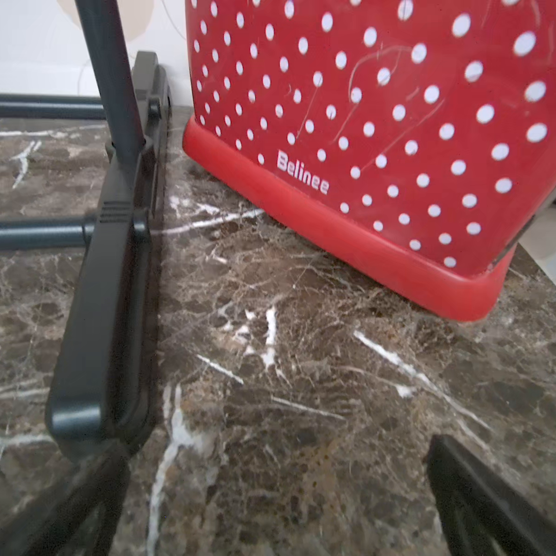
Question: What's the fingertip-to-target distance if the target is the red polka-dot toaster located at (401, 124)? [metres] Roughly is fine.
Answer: 0.15

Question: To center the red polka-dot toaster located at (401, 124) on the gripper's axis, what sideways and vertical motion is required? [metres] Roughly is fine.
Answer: 0.06 right; 0.08 up

